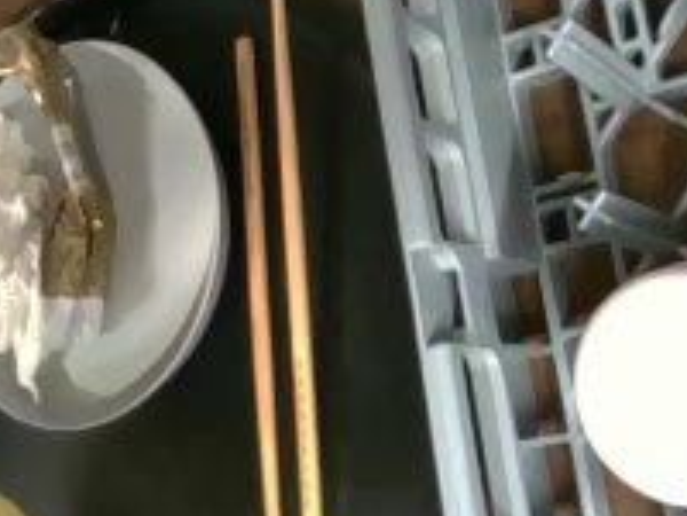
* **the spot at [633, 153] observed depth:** 41.1 cm
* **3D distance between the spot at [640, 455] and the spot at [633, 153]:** 15.8 cm
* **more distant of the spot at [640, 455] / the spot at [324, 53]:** The spot at [324, 53]
